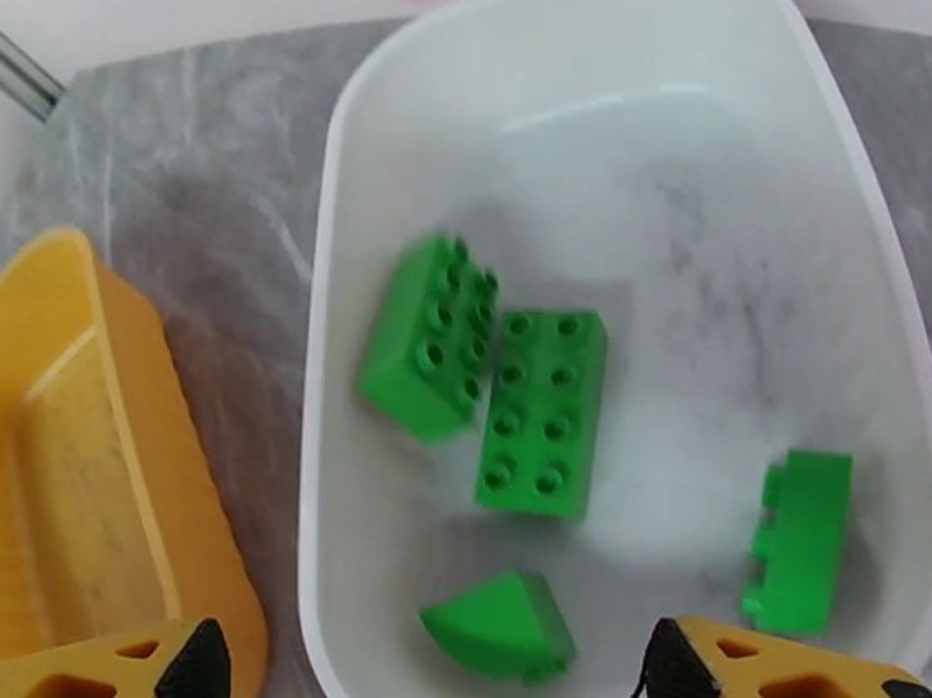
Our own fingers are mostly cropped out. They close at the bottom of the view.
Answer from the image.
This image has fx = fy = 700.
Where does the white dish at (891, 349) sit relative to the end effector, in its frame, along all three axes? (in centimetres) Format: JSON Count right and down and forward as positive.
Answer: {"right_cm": 11.2, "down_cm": -1.1, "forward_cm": 6.5}
